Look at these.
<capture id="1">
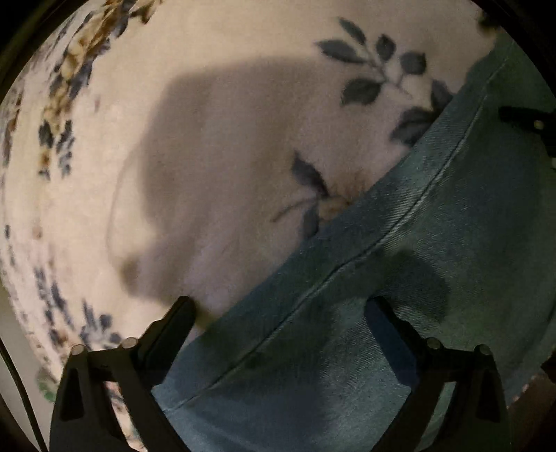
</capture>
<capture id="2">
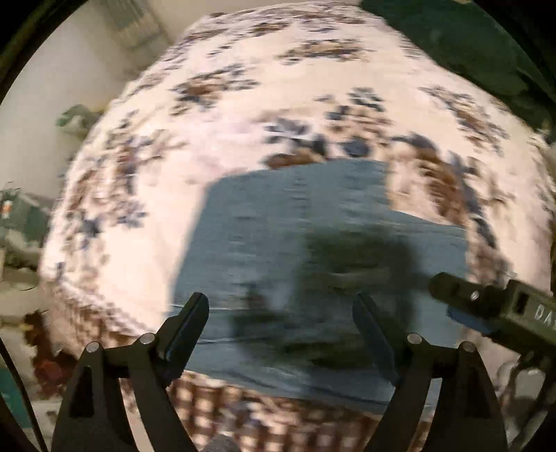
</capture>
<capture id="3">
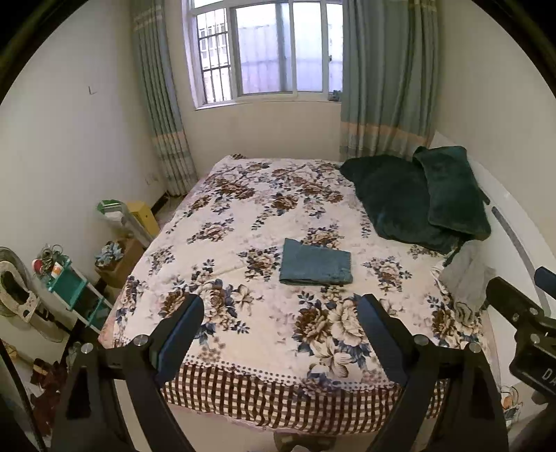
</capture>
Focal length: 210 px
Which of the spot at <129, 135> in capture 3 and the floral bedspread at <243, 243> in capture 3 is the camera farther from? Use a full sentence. Comparing the floral bedspread at <243, 243> in capture 3 and the spot at <129, 135> in capture 3, the more distant object is the spot at <129, 135> in capture 3.
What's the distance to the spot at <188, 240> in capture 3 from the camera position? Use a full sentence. Relative to the camera, the spot at <188, 240> in capture 3 sits at a depth of 118.5 centimeters.
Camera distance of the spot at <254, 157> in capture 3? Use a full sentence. Looking through the camera, the spot at <254, 157> in capture 3 is about 216.6 centimeters away.
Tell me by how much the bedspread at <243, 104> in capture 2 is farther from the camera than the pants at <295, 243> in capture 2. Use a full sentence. The depth of the bedspread at <243, 104> in capture 2 exceeds that of the pants at <295, 243> in capture 2 by 11.9 centimeters.
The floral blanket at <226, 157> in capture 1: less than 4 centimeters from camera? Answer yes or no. no
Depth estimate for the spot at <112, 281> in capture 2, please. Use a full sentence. Judging by eye, the spot at <112, 281> in capture 2 is 30.1 centimeters from the camera.
